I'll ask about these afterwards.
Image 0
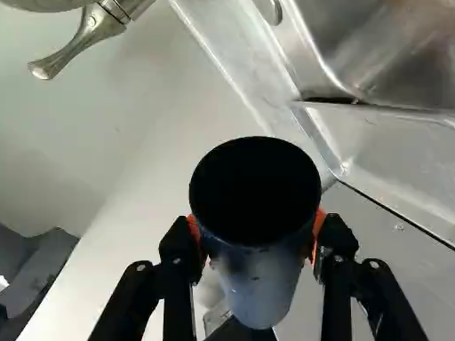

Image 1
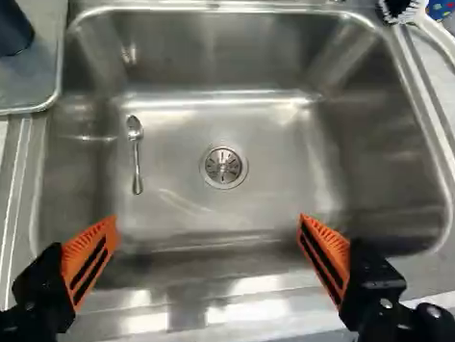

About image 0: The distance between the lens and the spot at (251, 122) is 45 centimetres.
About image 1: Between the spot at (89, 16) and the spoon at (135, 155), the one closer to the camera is the spot at (89, 16).
